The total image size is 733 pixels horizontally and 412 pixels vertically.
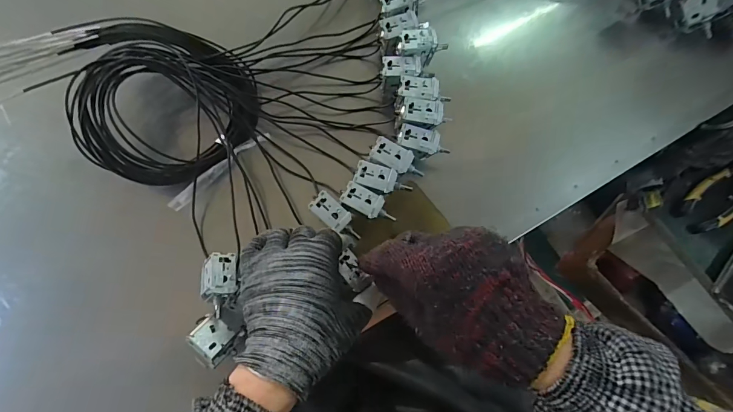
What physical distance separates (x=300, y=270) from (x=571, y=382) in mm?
197

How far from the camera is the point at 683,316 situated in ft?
1.68

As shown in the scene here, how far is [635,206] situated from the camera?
0.45 metres

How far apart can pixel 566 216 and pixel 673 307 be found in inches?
20.68

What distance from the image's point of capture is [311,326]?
27.8 cm

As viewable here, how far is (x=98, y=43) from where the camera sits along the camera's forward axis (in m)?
0.38

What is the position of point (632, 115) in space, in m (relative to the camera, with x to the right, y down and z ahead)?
(0.313, -0.107, 0.435)

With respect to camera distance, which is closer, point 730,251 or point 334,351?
point 334,351

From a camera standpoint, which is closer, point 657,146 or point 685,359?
point 657,146

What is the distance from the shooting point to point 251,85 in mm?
425

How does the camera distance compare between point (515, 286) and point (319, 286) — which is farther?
point (319, 286)

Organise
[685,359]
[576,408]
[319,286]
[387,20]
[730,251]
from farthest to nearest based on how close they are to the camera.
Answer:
1. [685,359]
2. [730,251]
3. [387,20]
4. [319,286]
5. [576,408]

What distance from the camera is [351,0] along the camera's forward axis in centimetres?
46.8

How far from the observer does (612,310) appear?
535 mm

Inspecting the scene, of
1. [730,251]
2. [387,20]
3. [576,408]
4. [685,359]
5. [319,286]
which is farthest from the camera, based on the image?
[685,359]

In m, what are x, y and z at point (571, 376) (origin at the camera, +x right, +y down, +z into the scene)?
(0.125, 0.104, 0.226)

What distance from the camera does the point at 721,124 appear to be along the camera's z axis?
1.349 feet

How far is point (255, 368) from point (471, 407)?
0.812 feet

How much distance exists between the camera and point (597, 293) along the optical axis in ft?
1.77

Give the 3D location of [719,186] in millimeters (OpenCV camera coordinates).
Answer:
(428, -23, 448)

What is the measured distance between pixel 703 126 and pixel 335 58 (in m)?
0.43

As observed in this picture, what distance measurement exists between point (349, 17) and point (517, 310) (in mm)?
400

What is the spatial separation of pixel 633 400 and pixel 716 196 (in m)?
0.37
